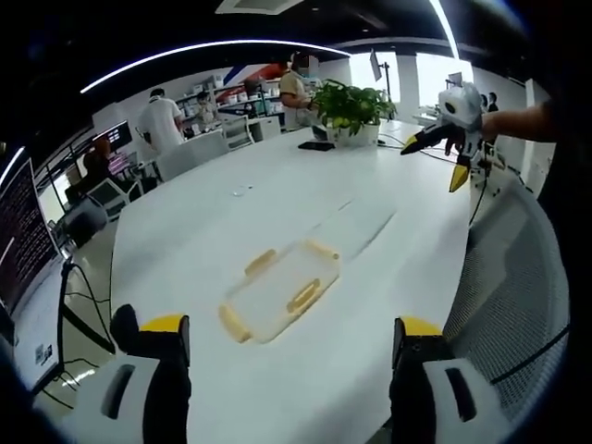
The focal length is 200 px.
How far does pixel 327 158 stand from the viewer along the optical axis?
2.362 feet

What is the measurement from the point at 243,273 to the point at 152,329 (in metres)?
0.25

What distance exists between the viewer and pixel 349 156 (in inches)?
28.03

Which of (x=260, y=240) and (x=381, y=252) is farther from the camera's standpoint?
(x=260, y=240)

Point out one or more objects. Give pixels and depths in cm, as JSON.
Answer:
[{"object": "white worktop", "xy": [305, 194], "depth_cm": 50.4}, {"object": "yellow latch", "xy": [302, 297], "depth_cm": 23.8}, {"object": "container", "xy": [280, 290], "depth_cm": 28.2}]

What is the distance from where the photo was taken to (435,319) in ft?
0.64

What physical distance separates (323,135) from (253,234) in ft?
2.50

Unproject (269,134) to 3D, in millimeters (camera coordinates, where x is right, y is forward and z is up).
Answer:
(-419, 3248, 1710)

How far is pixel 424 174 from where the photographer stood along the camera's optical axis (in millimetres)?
536

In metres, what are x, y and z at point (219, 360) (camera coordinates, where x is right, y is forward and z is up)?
(-0.095, 0.200, -0.171)

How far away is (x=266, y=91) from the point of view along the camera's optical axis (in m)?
3.80

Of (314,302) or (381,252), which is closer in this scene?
(314,302)

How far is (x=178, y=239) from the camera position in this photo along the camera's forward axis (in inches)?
16.95

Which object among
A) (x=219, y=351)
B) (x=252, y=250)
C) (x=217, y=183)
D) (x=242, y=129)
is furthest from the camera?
(x=242, y=129)

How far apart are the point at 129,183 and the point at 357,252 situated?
2591mm

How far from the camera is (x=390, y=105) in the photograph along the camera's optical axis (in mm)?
672

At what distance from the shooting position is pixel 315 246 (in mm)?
342

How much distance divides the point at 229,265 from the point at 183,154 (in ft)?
3.05
